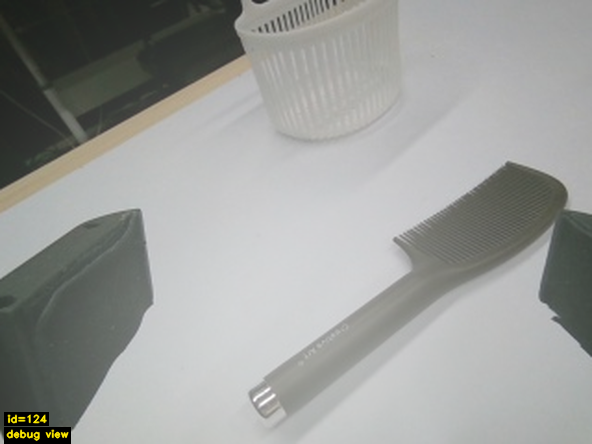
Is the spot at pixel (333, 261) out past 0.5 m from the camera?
no
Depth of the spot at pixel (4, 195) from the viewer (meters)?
around 0.441 m
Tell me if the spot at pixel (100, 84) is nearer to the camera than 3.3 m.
yes
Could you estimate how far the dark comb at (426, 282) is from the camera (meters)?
around 0.198 m
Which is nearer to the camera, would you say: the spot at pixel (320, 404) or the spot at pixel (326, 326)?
the spot at pixel (320, 404)
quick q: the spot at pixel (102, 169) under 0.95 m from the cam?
yes
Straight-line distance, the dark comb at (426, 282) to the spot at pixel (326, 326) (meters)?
around 0.056 m
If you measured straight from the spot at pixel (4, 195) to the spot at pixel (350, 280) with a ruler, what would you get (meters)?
around 0.407 m
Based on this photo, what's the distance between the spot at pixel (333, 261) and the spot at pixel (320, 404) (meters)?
around 0.083 m
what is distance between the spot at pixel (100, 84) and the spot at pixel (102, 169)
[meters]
around 1.451 m
